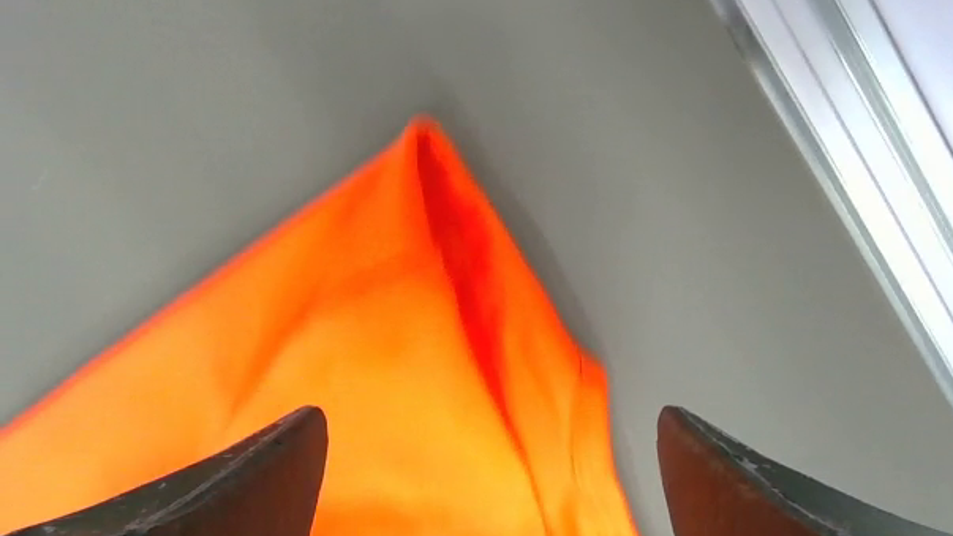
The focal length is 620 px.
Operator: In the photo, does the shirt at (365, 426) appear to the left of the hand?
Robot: Yes.
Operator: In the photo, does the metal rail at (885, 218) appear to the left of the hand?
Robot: No.
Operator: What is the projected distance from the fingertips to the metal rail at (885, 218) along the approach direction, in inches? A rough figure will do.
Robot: Approx. 3 inches.
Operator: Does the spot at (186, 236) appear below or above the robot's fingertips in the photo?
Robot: Above.
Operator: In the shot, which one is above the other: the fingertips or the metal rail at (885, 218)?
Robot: The metal rail at (885, 218).
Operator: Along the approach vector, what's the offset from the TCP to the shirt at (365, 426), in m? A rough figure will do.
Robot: Approx. 0.05 metres.
